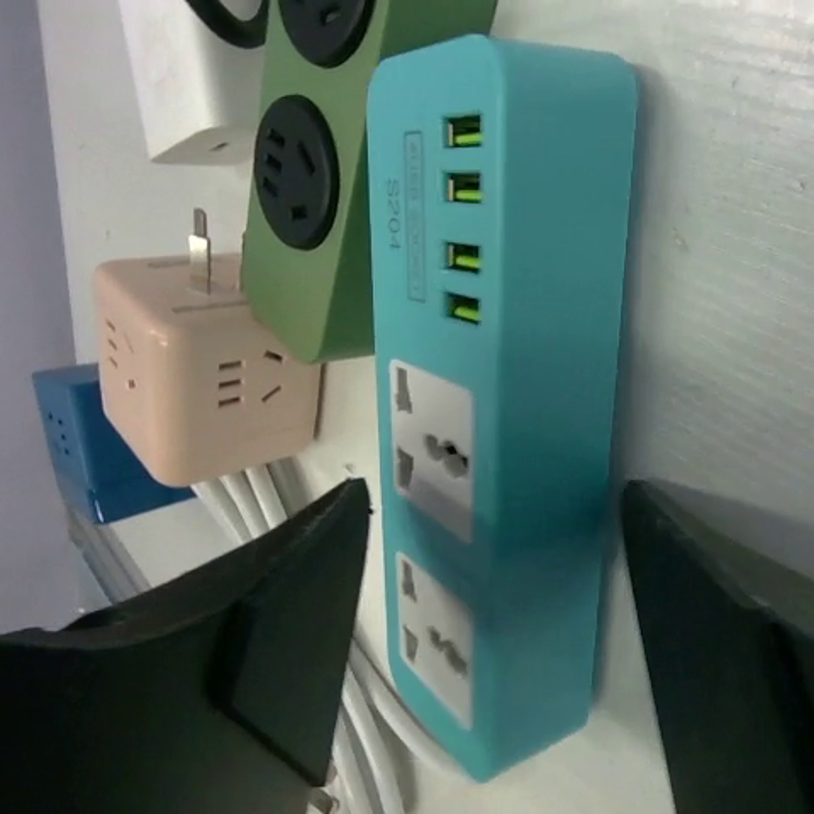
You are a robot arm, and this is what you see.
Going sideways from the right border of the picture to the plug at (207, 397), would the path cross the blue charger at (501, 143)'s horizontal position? yes
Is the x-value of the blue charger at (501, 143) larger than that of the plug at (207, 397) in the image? yes
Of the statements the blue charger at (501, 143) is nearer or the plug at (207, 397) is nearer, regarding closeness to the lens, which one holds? the blue charger is nearer
